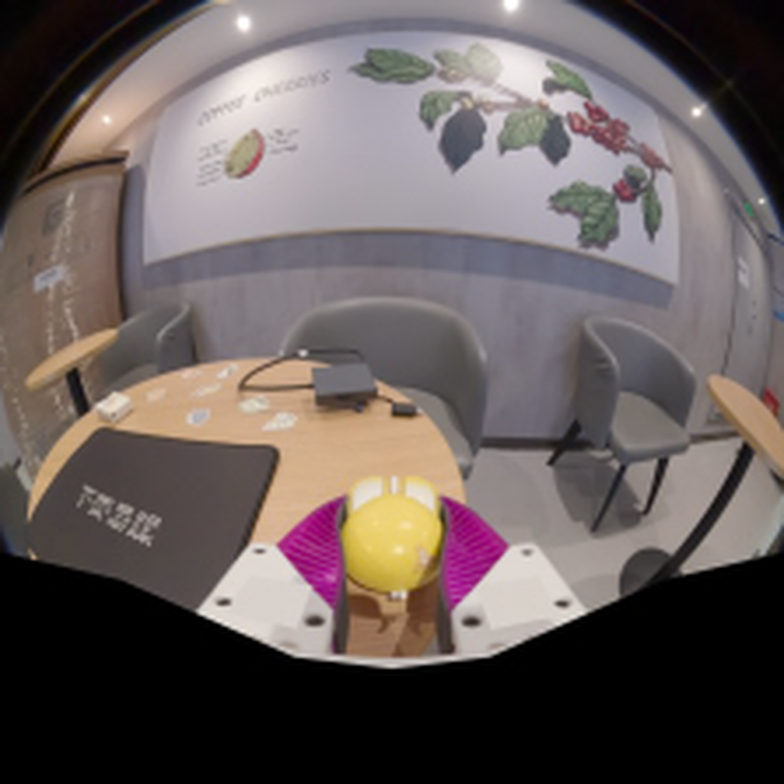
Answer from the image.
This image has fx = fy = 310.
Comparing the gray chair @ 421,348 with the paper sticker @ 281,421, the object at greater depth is the gray chair.
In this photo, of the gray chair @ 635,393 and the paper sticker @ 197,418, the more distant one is the gray chair.
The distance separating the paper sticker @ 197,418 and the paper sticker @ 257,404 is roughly 3.2in.
